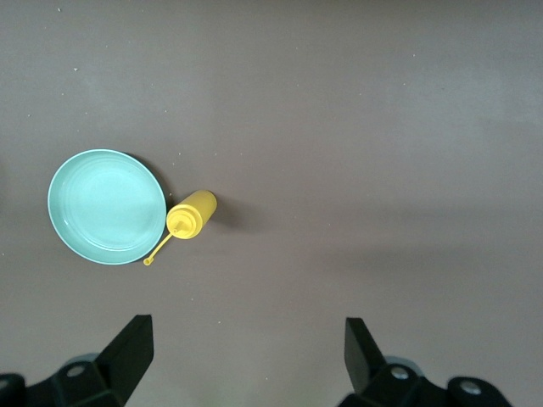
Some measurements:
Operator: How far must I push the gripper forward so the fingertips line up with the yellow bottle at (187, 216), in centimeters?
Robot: 26.7 centimeters
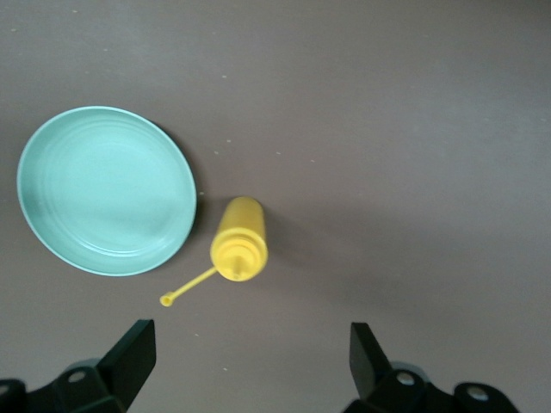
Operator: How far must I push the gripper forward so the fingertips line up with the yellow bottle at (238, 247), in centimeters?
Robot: 11.2 centimeters
